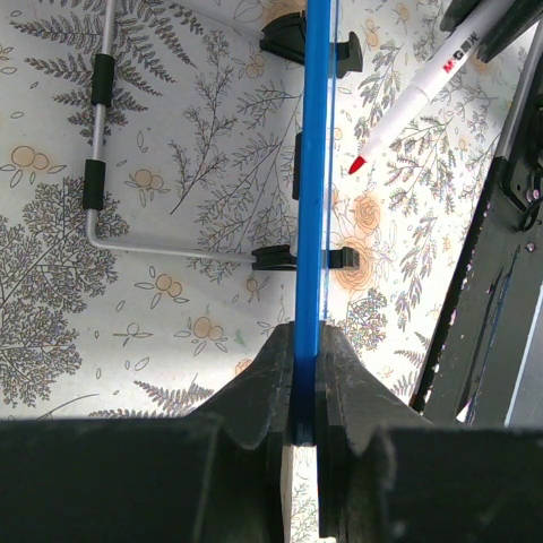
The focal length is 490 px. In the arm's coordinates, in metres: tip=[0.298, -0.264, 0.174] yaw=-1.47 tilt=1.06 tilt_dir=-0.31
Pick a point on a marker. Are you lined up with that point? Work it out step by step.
Marker: at (434, 74)
Where the gripper would land if lowered vertically: (151, 322)
Error right in the picture ≈ 0.037 m
Error up in the picture ≈ 0.087 m
Picture right, in the arm's axes = (cos(yaw), sin(yaw)) = (cos(-1.47), sin(-1.47)) = (0.101, -0.995)
Picture up, in the arm's axes = (-sin(yaw), cos(yaw)) = (0.995, 0.101)
Move = error right × picture right + error up × picture up = 0.037 × (0.101, -0.995) + 0.087 × (0.995, 0.101) = (0.090, -0.028) m
New position = tip + move = (0.298, -0.264) + (0.090, -0.028) = (0.388, -0.292) m
Length of the move = √(0.090² + (-0.028)²) = 0.094 m
Lined up (within 0.02 m)? 0.094 ≥ 0.02, so no
